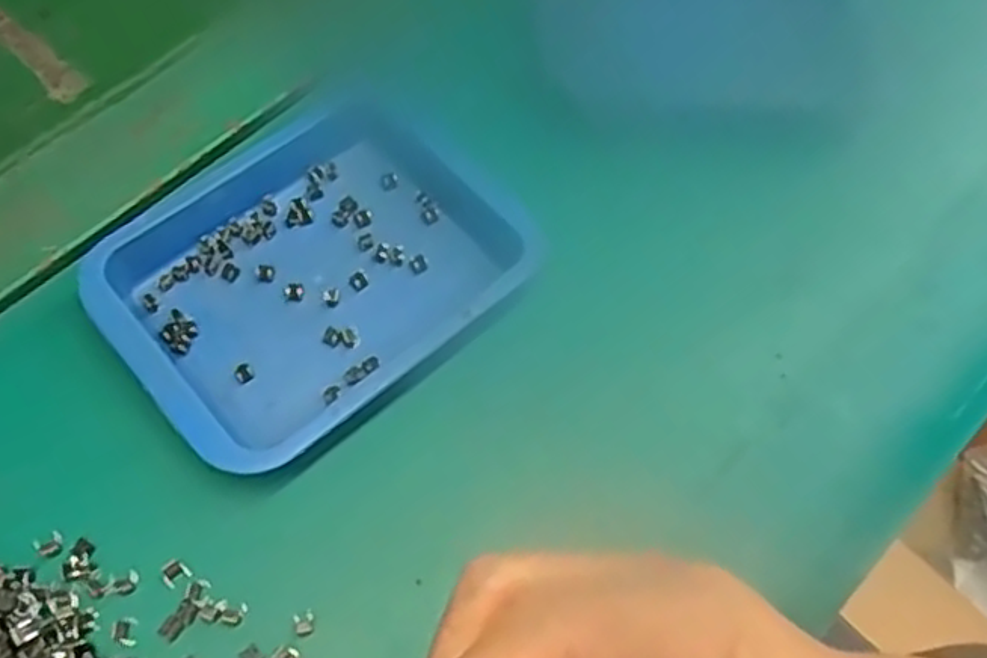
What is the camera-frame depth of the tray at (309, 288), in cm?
36.2
